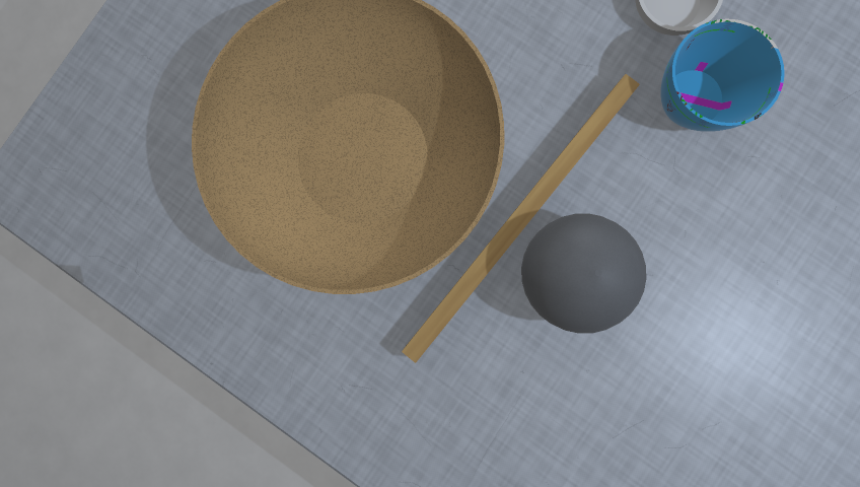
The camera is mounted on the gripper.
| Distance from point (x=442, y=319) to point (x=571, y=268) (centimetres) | 8 |
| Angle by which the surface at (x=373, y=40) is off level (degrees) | 45 |
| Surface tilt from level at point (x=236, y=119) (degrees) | 51 |
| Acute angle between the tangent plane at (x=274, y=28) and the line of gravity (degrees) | 21 |
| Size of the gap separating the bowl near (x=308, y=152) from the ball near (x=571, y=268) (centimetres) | 3 |
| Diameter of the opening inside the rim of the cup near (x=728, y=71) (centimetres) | 6 |
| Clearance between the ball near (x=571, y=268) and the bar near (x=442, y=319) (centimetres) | 1 |
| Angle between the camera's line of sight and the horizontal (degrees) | 85 |
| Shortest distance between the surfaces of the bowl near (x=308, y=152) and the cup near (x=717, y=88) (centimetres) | 10 |
